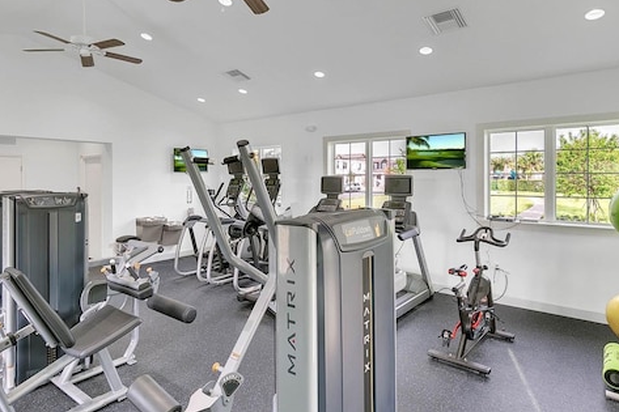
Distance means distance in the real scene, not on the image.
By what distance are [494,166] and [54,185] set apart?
725 centimetres

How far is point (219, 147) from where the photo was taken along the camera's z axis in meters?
7.79

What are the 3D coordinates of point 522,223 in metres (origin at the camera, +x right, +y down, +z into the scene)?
(2.51, 0.18, 4.58)

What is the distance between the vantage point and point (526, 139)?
4.61 metres

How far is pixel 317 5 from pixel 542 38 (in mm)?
2128

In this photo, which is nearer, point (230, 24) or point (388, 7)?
point (388, 7)

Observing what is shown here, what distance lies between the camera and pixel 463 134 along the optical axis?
4835 millimetres

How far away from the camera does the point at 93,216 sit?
676cm

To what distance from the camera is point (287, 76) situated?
5.05 m

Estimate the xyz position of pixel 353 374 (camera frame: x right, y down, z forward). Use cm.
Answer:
(15, 58, 135)

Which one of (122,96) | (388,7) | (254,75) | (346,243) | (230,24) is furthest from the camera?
(122,96)

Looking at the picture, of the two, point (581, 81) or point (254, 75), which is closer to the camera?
point (581, 81)

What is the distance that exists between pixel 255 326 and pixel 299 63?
3548mm

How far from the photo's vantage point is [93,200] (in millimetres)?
6725

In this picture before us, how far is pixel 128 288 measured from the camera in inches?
99.8

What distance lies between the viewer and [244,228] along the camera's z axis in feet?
15.1

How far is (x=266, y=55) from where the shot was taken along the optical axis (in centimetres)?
453

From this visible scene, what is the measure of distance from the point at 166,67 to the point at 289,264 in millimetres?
5126

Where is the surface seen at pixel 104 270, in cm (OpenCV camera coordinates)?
(-151, 46, 269)

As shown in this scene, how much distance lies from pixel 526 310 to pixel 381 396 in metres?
3.84

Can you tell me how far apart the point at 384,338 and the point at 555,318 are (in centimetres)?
377

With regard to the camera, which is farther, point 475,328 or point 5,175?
point 5,175

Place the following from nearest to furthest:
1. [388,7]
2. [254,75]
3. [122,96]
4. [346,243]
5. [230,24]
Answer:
[346,243]
[388,7]
[230,24]
[254,75]
[122,96]
